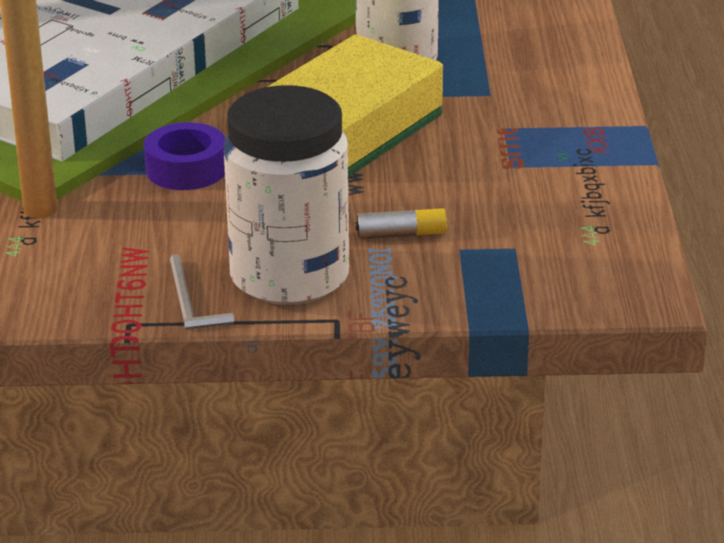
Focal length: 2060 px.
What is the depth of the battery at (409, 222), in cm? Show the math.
Actual span ≈ 5.2 cm
Edges: (355, 226), (446, 220)
Span in the image = √((446 - 355)² + (226 - 220)²) = 91 px
Distance = focal length × actual span / span in the image = 2060 × 5.2 / 91 = 117.7 cm
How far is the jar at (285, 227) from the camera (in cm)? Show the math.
Actual span ≈ 11.7 cm
Edges: (284, 85), (287, 304)
Span in the image = √((287 - 284)² + (304 - 85)²) = 219 px
Distance = focal length × actual span / span in the image = 2060 × 11.7 / 219 = 110.1 cm
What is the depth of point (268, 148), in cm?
105.8
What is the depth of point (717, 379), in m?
2.330
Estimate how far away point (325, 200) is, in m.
1.080
